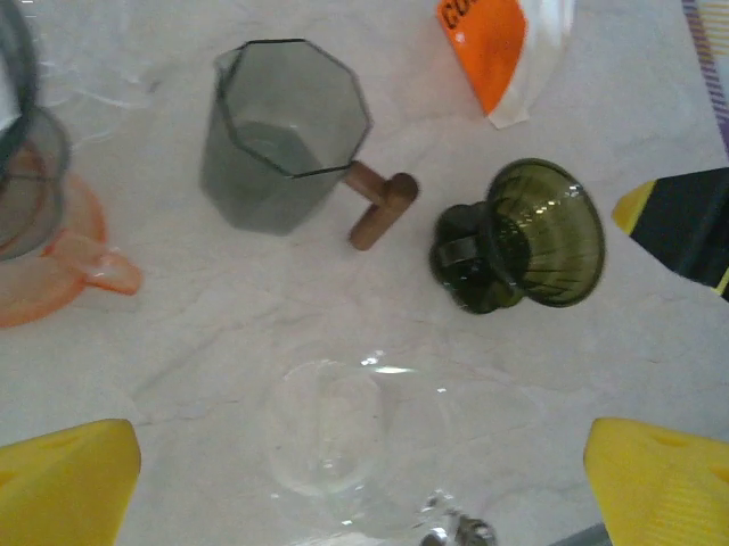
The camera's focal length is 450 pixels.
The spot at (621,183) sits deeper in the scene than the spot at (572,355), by 0.074 m.
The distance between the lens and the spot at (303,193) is 0.252 m.
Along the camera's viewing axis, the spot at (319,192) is 0.261 m out.
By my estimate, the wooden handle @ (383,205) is 0.266 m from the camera.
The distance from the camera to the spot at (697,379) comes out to 0.451 m.
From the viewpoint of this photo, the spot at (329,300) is 0.322 m away.
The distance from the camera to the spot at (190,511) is 0.262 m.
